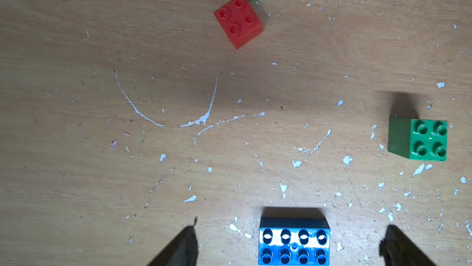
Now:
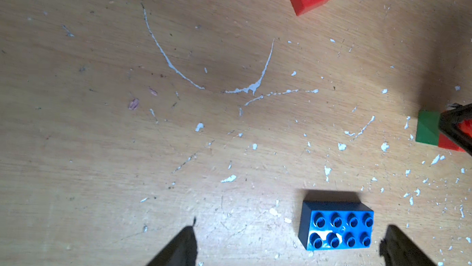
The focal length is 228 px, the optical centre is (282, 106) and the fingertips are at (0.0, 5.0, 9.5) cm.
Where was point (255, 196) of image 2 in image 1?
[214, 213]
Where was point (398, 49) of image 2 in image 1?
[351, 57]
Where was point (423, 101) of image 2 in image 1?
[393, 106]
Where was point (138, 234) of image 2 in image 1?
[125, 243]
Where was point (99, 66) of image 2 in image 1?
[90, 120]
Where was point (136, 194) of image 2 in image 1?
[122, 212]
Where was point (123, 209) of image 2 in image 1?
[114, 224]
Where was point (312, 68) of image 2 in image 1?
[256, 93]
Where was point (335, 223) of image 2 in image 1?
[284, 240]
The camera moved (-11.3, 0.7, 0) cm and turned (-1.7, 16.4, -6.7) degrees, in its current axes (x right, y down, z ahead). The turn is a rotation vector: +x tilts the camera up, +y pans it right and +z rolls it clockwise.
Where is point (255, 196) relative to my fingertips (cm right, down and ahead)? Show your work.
Same point in image 1: (214, 213)
Lens distortion: small
Without the rotation = (214, 213) rotated by (1.7, -16.4, 6.7) degrees = (121, 206)
Disparity in x = 121 - 255 = -134 px
Pixels from centre = 121 - 282 = -161 px
Depth = (focal length * move right - pixels from centre * move ahead) / disparity = (228 * (-11.3) - (-161) * 0) / (-134) = (-2576.4 - 0) / (-134) = -2576.4 / (-134) = 19.2 cm
Right of the camera ~ -2.3 cm
Down from the camera ~ 7.1 cm
From the fingertips = (right, down, depth) - fingertips = (-2.3, 7.1, 19.2) - (0.0, 5.0, 9.5) = (-2.3, 2.1, 9.7) cm
Between the fingers? no
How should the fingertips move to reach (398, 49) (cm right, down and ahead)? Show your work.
Same point in image 1: (351, 57)
Lens distortion: small
Without the rotation = (351, 57) rotated by (1.7, -16.4, 6.7) degrees = (289, 57)
Disparity in x = 289 - 398 = -109 px
Pixels from centre = 289 - 282 = 7 px
Depth = (focal length * move right - pixels from centre * move ahead) / disparity = (228 * (-11.3) - 7 * 0) / (-109) = (-2576.4 - 0) / (-109) = -2576.4 / (-109) = 23.6 cm
Right of the camera ~ 11.9 cm
Down from the camera ~ -5.5 cm
From the fingertips = (right, down, depth) - fingertips = (11.9, -5.5, 23.6) - (0.0, 5.0, 9.5) = (11.9, -10.5, 14.1) cm
Between the fingers? no
